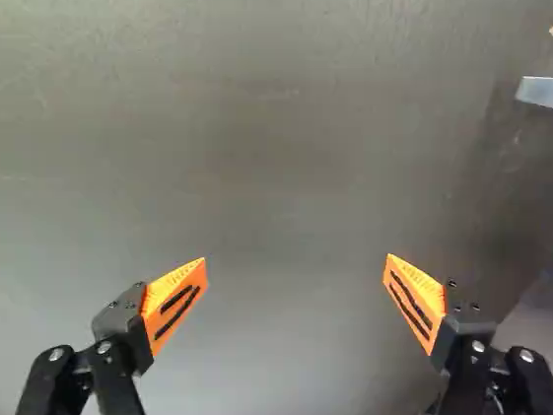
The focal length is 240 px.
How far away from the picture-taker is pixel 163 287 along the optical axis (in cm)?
13.7

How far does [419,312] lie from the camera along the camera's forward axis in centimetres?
12.7

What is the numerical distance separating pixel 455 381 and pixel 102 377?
0.133 meters

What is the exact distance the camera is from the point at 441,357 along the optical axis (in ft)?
0.349

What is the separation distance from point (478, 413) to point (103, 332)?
0.146 m

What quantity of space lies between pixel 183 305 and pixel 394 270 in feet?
0.448

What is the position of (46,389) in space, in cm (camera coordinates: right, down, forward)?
(-8.4, 6.7, 8.7)

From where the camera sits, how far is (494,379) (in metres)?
0.088

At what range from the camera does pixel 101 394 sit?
8.4cm

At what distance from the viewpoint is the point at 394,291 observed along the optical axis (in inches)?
6.21

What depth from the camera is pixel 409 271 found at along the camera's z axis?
14.2cm

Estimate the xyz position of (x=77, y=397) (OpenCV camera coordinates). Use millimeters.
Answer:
(-85, 82, 102)

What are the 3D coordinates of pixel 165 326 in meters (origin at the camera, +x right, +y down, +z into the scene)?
(-0.060, 0.065, 0.130)

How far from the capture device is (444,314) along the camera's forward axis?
0.105 m

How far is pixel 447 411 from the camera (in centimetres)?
7.4
